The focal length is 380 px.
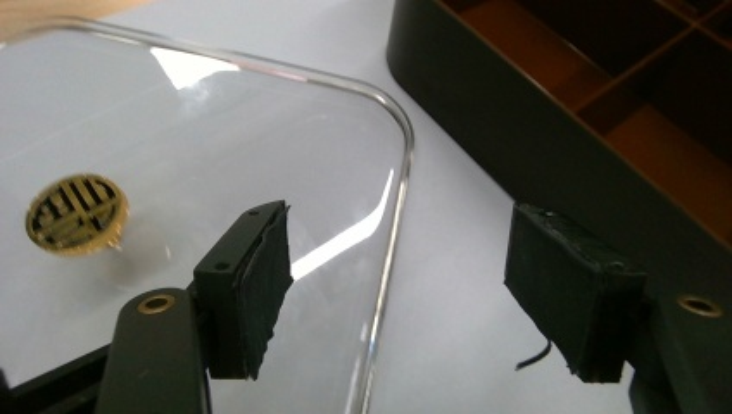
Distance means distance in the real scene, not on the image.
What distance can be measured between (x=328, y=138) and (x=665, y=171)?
196 mm

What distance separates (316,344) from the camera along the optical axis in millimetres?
160

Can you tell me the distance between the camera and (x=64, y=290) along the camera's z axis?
159 millimetres

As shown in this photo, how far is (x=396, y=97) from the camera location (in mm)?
225

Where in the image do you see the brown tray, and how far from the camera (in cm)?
[553,111], 15.2 cm

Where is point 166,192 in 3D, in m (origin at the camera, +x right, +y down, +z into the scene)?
(-0.098, -0.007, 0.184)

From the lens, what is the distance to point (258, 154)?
0.651 feet

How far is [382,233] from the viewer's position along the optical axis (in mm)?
185

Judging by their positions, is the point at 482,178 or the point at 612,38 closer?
the point at 482,178

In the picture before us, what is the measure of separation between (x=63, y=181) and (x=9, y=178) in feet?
0.214

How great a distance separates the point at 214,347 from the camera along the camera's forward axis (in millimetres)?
70

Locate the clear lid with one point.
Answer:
(173, 130)

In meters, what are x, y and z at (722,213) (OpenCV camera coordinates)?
(0.198, 0.003, 0.207)

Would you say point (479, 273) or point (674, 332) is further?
point (479, 273)

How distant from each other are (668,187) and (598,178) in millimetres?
100

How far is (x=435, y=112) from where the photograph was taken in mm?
214

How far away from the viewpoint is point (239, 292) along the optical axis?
68mm

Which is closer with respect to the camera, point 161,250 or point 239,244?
point 239,244

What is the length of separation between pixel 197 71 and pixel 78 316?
14.4 cm
